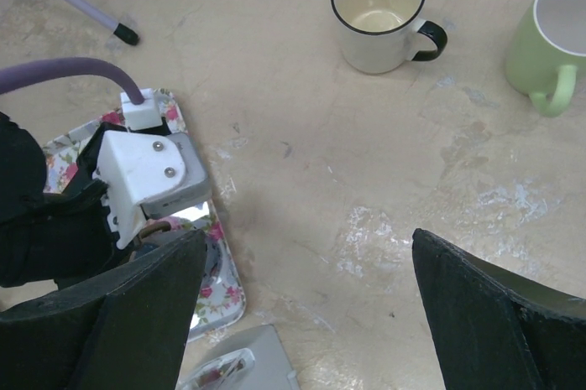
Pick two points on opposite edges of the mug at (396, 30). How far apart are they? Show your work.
Actual size: about 9.9 cm
Edges: (337, 30), (443, 30)
Size in the image = 443 - 337 = 106 px
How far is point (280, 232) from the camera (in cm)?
40.6
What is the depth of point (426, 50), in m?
0.385
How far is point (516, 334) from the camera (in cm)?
7.4
